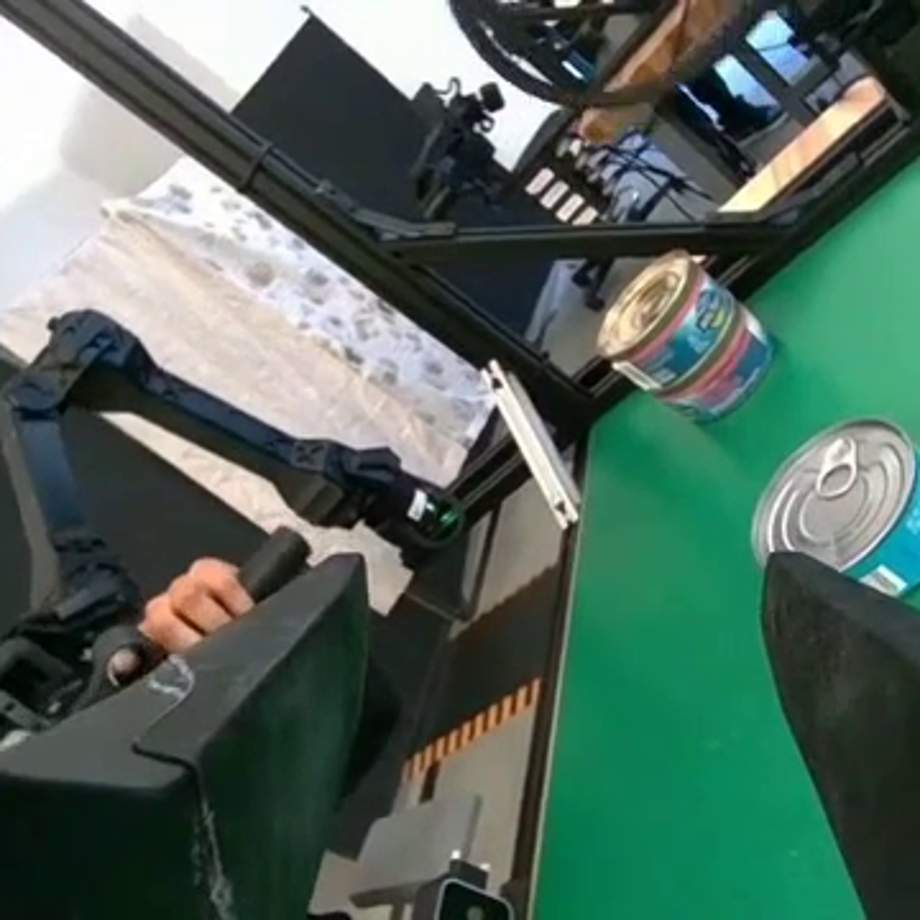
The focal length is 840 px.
- Give me the depth of the silver lid at [836, 494].
Options: 10.9 centimetres | 36.5 centimetres | 24.4 centimetres | 16.3 centimetres
- 36.5 centimetres
- Tell me the sideways distance I'd have to cover to line up with the silver lid at [836, 494].
Options: right: 13.5 centimetres | left: 13.5 centimetres
- right: 13.5 centimetres
